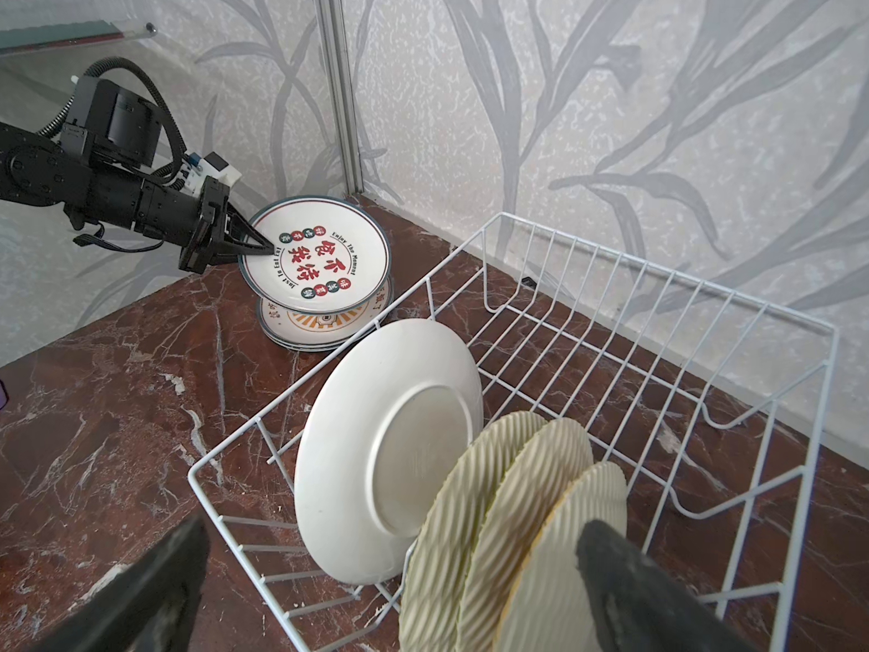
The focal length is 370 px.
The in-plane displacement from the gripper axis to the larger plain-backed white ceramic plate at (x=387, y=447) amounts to 0.3 centimetres left and 10.3 centimetres down.
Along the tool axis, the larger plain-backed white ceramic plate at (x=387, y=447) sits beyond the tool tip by 13.6 centimetres.
